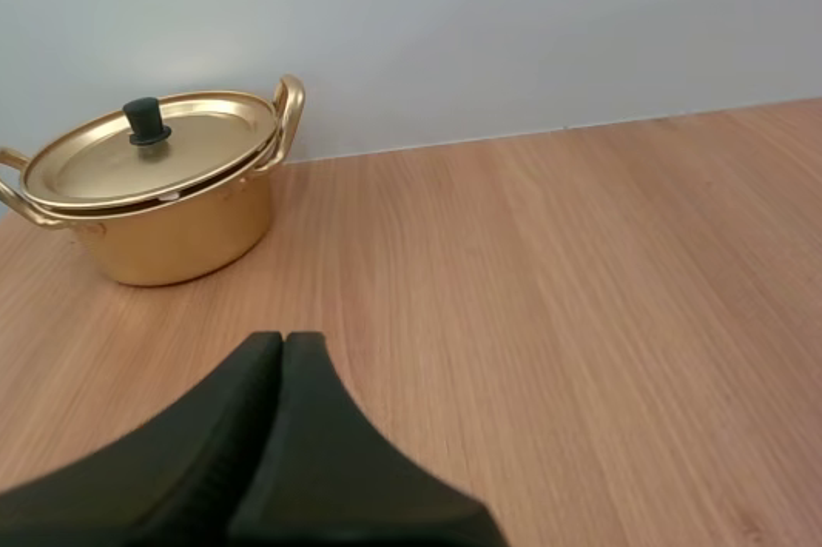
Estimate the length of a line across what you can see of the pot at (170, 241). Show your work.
Real size ≈ 11.9 cm
Edges: (136, 100), (164, 283)
Apparent size = √((164 - 136)² + (283 - 100)²) = 185 px
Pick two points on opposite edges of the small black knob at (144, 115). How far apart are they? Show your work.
Real size ≈ 2.9 cm
Edges: (141, 99), (152, 144)
Apparent size = √((152 - 141)² + (144 - 99)²) = 46 px
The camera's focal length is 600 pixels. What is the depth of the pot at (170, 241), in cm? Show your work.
Depth = focal length · real size / apparent size = 600 · 11.9 / 185 = 38.6 cm
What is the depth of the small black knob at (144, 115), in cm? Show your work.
Depth = focal length · real size / apparent size = 600 · 2.9 / 46 = 37.8 cm
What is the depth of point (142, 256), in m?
0.37
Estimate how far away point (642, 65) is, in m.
0.45
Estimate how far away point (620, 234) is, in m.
0.35
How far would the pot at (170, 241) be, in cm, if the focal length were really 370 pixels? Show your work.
Depth = focal length · real size / apparent size = 370 · 11.9 / 185 = 23.8 cm
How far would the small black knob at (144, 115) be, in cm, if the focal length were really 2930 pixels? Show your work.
Depth = focal length · real size / apparent size = 2930 · 2.9 / 46 = 184.7 cm
